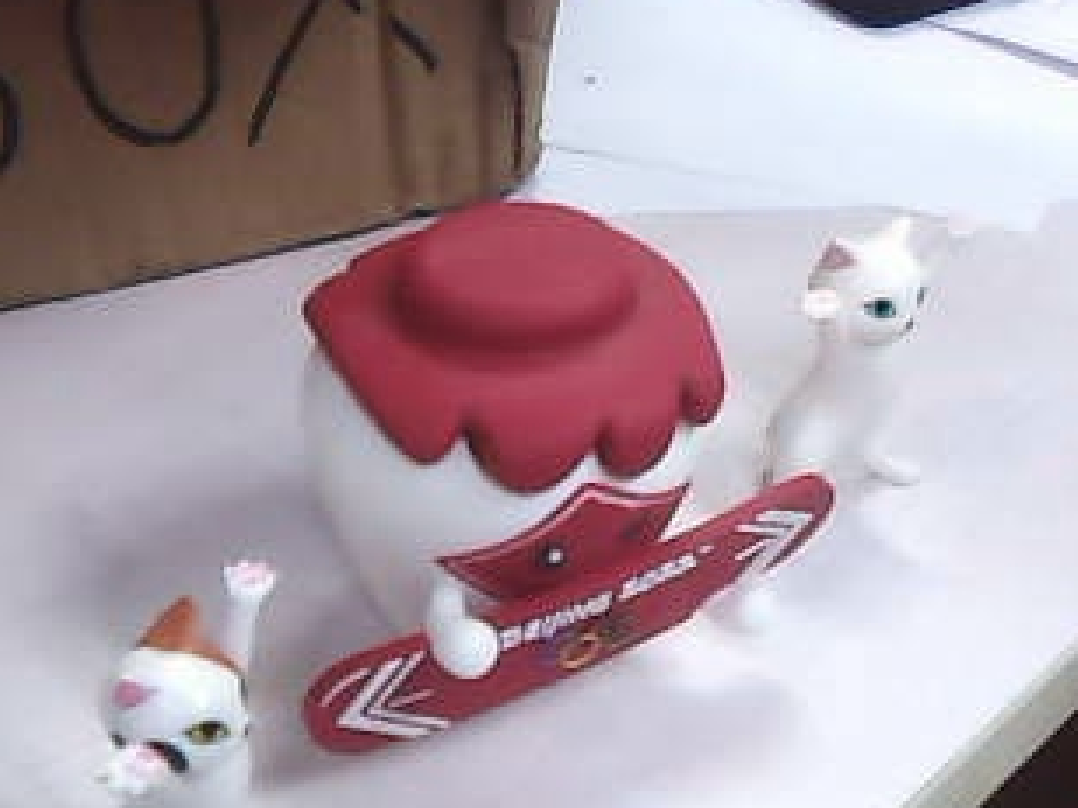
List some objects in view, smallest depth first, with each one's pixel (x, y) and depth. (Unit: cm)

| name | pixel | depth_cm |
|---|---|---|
| red and white figurine | [509, 407] | 22.4 |
| white cat figurine | [862, 299] | 26.6 |

